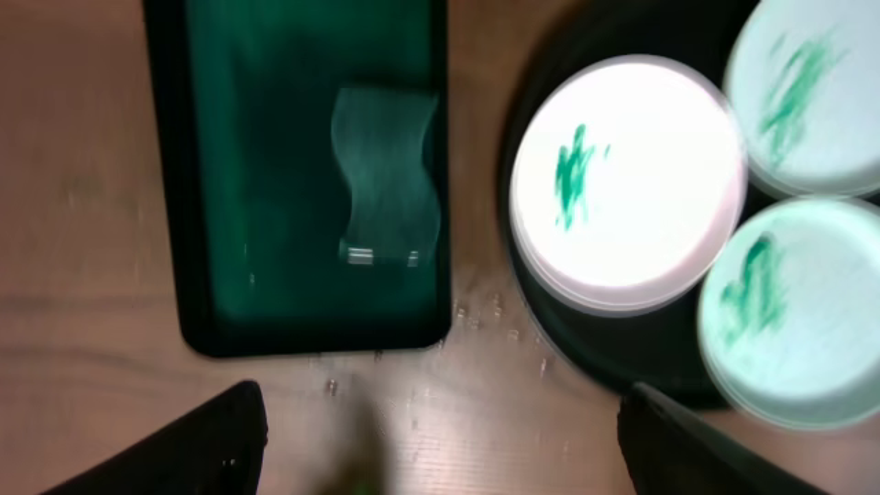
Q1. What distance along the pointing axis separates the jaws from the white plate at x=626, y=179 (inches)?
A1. About 11 in.

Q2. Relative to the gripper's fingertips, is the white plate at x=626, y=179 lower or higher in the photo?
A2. Higher.

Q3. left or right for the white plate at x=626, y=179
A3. Right.

